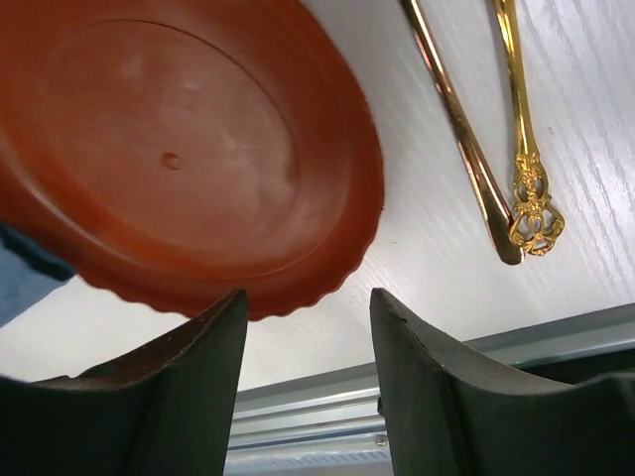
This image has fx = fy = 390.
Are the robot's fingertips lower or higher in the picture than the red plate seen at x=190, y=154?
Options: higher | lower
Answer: lower
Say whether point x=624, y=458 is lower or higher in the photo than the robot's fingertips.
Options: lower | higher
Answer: lower
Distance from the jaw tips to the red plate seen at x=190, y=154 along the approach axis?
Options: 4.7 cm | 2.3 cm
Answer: 4.7 cm
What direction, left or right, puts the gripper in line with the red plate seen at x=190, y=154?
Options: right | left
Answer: left
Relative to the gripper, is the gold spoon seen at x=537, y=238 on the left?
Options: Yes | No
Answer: No
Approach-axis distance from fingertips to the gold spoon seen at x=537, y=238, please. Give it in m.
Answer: 0.023 m
